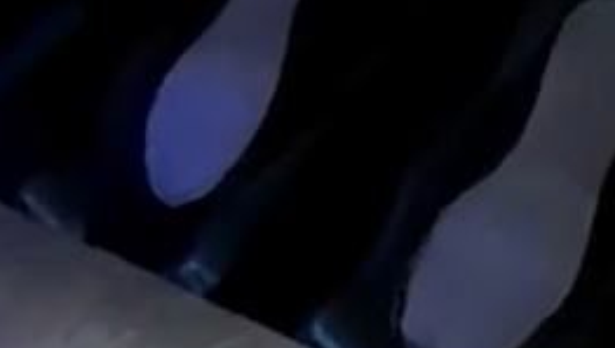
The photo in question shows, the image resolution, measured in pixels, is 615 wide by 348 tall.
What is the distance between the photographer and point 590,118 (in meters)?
0.77

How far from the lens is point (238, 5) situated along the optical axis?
85.9 centimetres

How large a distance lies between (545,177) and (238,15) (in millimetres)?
217

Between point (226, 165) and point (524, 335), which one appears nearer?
point (524, 335)

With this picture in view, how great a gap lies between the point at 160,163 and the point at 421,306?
185 mm

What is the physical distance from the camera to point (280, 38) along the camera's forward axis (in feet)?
2.81

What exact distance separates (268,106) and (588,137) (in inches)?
7.54

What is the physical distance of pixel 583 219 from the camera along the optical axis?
2.485 ft

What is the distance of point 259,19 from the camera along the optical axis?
85.5 centimetres

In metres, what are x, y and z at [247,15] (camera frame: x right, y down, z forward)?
(-0.036, -0.096, 0.857)

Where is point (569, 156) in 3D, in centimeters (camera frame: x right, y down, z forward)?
(13.9, -0.9, 76.3)

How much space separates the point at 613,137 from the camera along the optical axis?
766mm

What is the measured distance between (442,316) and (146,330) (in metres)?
0.16

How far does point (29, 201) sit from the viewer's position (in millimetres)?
805

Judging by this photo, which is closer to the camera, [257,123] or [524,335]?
[524,335]

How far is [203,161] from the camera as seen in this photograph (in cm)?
83.5

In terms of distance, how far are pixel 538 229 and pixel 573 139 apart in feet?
0.17

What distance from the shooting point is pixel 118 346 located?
693 millimetres

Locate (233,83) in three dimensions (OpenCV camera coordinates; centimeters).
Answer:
(-4.4, -5.4, 84.8)
